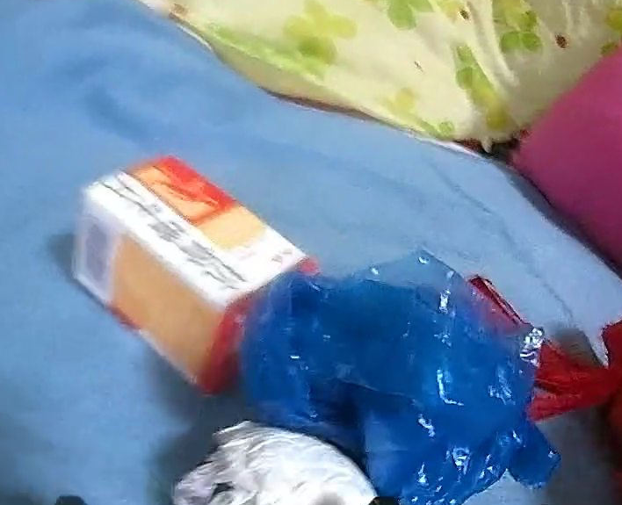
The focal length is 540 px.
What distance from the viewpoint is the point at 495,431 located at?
145 mm

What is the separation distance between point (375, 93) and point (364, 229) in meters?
0.41

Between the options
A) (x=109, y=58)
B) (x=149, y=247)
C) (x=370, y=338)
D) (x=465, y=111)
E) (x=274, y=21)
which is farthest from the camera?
(x=465, y=111)

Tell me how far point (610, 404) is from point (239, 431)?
0.21 meters

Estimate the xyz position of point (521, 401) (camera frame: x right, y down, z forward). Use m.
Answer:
(0.064, 0.041, 0.147)

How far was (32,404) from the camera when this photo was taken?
158 millimetres

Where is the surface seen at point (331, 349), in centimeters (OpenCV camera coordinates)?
(0.6, 2.6, 14.3)

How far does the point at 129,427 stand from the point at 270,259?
0.08 metres

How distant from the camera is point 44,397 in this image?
0.533 ft

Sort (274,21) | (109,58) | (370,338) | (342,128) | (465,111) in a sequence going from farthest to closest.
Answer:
(465,111) → (274,21) → (342,128) → (109,58) → (370,338)

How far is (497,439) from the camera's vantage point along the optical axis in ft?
0.48

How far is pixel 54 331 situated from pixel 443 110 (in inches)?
26.32

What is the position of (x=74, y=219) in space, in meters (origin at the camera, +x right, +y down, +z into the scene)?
(-0.120, -0.021, 0.259)

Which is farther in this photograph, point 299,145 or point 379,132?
point 379,132

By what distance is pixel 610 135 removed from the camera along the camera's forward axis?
1.663ft

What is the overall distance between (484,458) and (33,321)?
0.17 m

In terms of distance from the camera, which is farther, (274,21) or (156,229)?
(274,21)

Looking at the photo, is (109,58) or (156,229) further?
(109,58)

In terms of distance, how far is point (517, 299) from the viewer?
325 mm

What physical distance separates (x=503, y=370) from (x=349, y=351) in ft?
0.15

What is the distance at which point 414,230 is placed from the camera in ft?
1.20

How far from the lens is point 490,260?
14.31 inches

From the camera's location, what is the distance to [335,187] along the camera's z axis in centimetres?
38.7
